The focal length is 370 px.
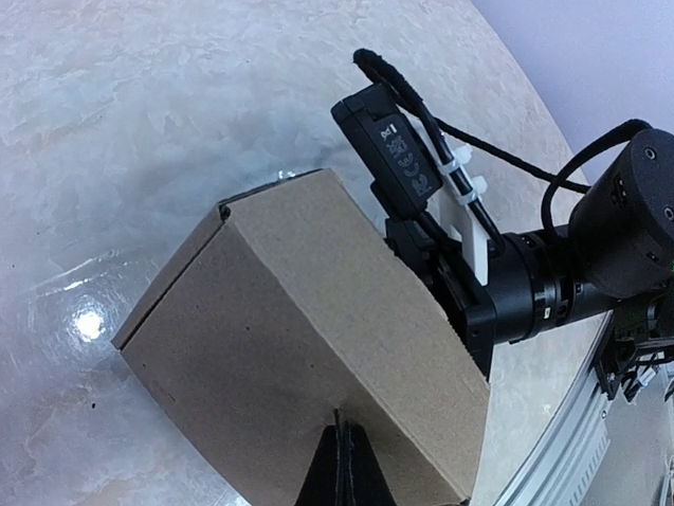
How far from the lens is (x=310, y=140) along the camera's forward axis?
251 millimetres

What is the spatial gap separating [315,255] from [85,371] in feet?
0.46

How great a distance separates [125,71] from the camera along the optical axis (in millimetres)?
199

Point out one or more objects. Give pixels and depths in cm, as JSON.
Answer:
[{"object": "box", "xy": [382, 306], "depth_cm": 11.0}]

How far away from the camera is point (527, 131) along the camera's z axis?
1.394 ft

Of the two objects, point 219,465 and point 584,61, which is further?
point 584,61

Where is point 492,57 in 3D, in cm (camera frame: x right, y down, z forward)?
(22.1, -27.8, 45.1)

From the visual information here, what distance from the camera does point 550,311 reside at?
0.539ft

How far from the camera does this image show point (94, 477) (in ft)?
0.43

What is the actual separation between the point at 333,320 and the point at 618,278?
5.27 inches

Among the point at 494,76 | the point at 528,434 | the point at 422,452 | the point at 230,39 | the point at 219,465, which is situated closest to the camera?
the point at 422,452

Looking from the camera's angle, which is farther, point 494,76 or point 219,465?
point 494,76

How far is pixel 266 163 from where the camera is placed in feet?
0.75

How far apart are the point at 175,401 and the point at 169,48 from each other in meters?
0.23

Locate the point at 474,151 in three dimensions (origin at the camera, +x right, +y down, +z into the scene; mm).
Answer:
(136, -100, 343)

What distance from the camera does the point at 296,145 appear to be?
0.24m

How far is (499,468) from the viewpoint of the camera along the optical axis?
24.8cm

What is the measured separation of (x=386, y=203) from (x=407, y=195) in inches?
0.46
